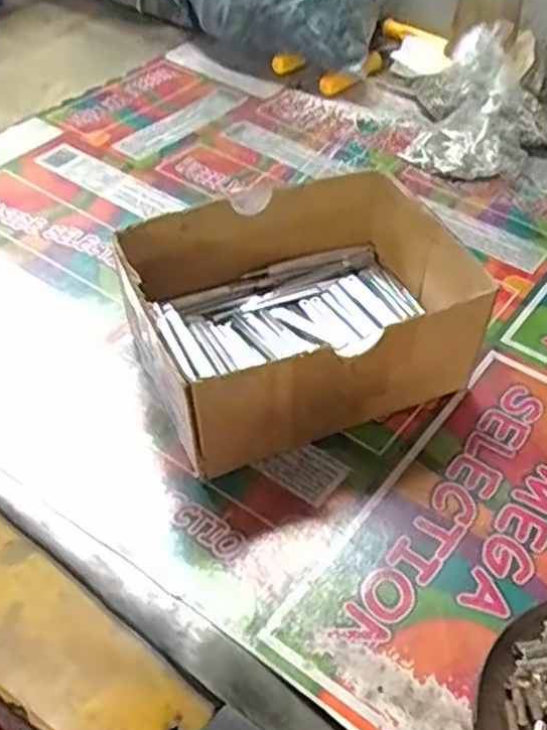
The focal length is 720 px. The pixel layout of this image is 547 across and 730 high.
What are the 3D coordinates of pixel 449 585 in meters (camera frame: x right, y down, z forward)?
(0.079, 0.099, 0.309)

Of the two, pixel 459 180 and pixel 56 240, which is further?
pixel 459 180

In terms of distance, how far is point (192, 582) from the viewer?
306 millimetres

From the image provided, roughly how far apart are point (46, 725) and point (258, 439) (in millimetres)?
147

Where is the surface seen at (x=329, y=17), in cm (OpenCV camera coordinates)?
(4.6, -27.2, 59.0)

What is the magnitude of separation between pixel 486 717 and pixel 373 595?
7.0cm

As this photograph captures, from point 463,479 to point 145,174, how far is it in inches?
12.86

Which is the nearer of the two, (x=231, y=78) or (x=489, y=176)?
(x=489, y=176)

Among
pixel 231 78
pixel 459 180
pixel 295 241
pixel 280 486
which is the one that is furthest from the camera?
pixel 231 78

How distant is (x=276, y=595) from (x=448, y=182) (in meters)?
0.349

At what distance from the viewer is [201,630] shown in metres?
0.289

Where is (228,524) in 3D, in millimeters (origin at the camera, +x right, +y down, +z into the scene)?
(-21, 75, 331)

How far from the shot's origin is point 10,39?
0.661 m

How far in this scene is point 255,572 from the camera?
31.0 centimetres

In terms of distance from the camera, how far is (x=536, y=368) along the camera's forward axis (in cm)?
40.2

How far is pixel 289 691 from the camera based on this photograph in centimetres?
27.7

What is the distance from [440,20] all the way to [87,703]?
61.3 centimetres

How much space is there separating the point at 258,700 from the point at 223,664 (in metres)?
0.021

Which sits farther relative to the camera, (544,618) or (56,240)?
(56,240)

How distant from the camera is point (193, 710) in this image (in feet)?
0.897

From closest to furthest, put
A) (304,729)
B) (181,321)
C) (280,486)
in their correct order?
(304,729)
(280,486)
(181,321)

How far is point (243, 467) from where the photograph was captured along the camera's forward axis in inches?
13.85

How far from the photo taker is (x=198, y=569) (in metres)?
0.310
